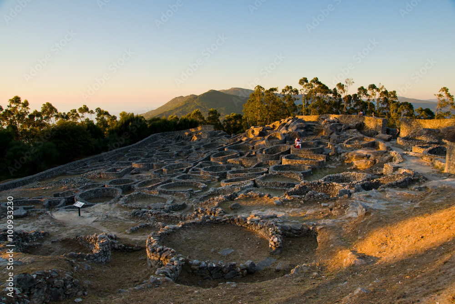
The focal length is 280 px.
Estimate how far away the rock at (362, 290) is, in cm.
546.1
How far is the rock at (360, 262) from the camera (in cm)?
724.4
